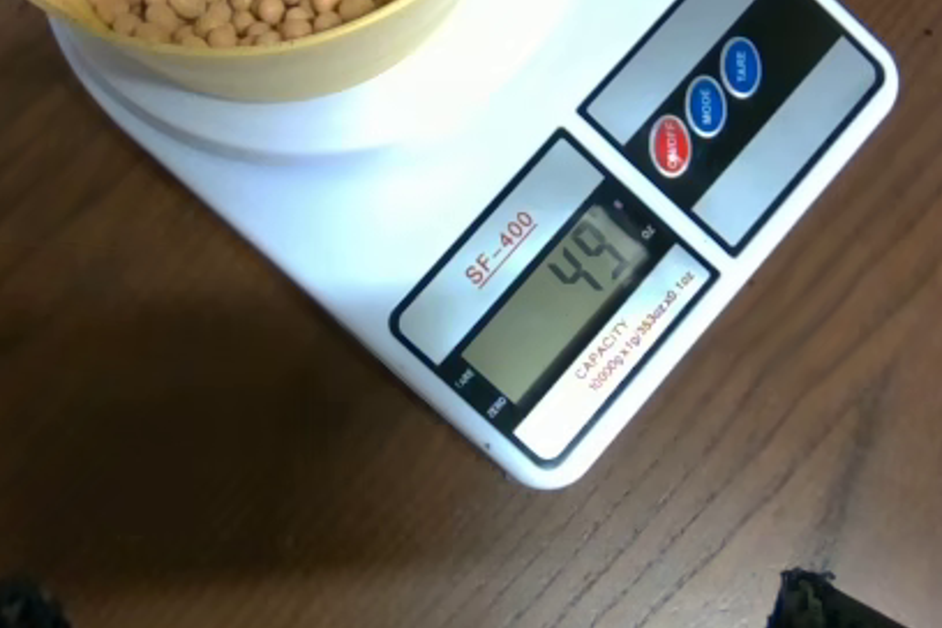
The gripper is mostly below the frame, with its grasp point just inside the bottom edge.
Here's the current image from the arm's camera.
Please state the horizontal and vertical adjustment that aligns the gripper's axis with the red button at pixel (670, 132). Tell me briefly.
Move 2.5 inches to the right and 1.6 inches up.
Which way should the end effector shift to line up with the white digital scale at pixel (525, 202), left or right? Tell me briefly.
Going by the photo, right.
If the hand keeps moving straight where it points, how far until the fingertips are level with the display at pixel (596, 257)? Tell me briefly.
That'd be 4.1 inches.
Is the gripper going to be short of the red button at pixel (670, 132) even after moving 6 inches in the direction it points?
no
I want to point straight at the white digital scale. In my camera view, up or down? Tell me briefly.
Go up to aim at the white digital scale.
